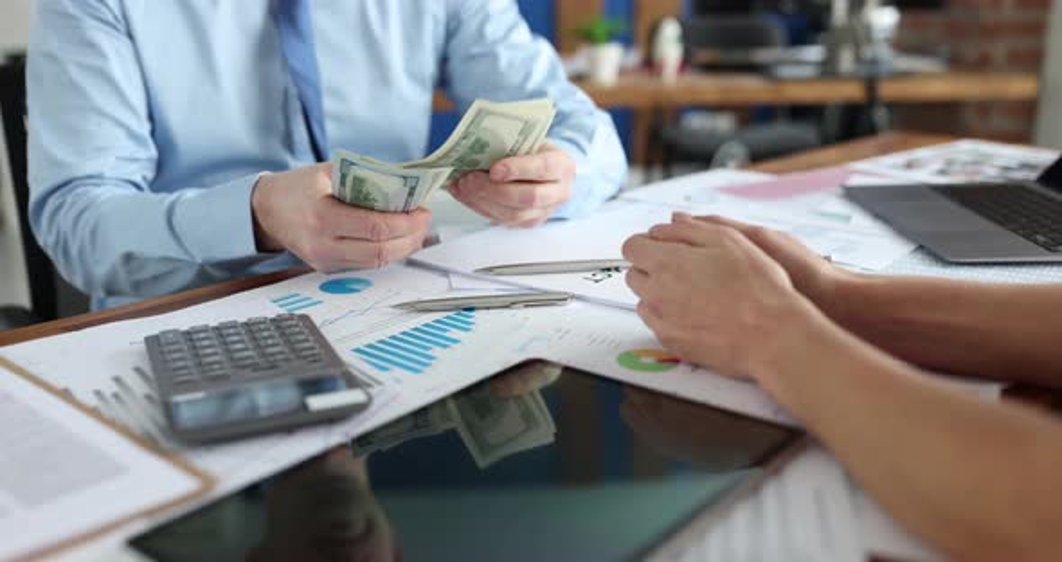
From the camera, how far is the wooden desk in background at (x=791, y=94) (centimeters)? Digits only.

284.6

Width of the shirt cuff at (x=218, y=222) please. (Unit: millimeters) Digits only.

75

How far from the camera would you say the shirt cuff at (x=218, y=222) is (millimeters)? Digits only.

1205

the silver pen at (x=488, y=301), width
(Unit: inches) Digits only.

0.4

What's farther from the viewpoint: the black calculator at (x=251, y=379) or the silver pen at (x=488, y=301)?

silver pen

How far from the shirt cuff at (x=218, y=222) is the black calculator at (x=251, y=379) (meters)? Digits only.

0.306

